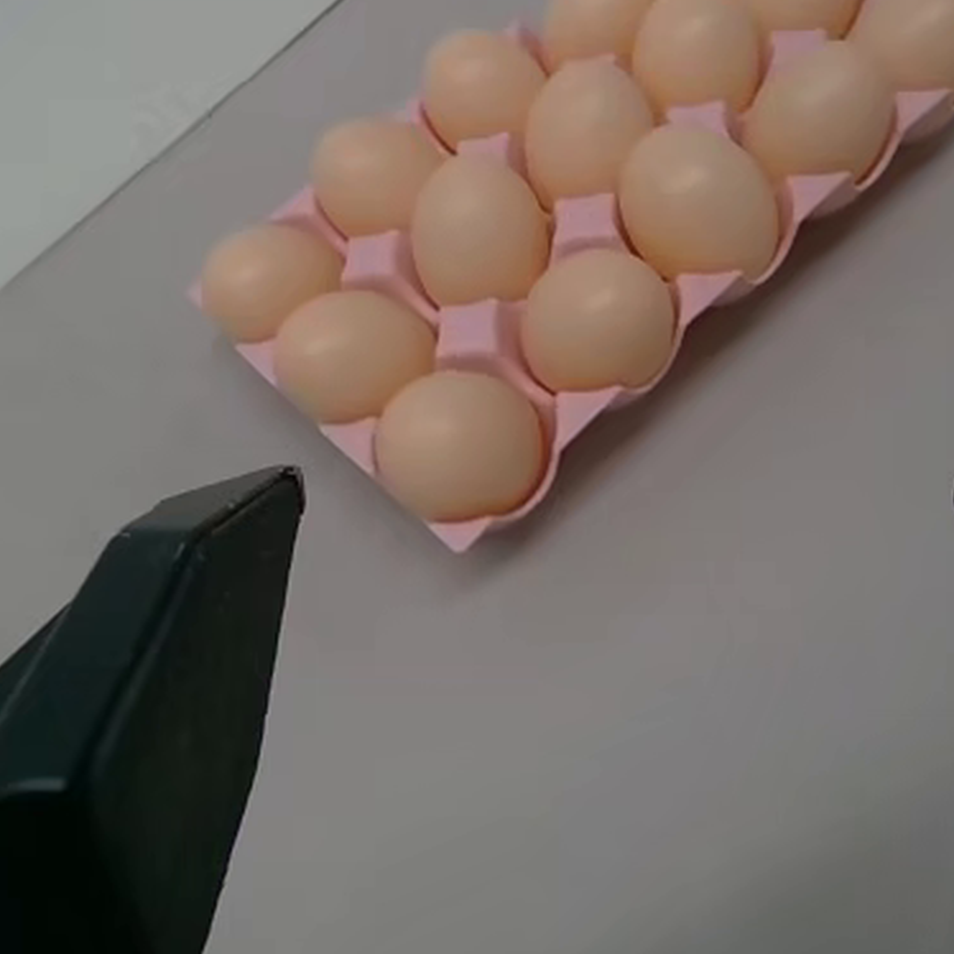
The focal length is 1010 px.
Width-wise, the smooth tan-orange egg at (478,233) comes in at 3.8 cm.
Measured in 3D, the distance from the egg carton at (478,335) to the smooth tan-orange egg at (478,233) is 3.0 cm.
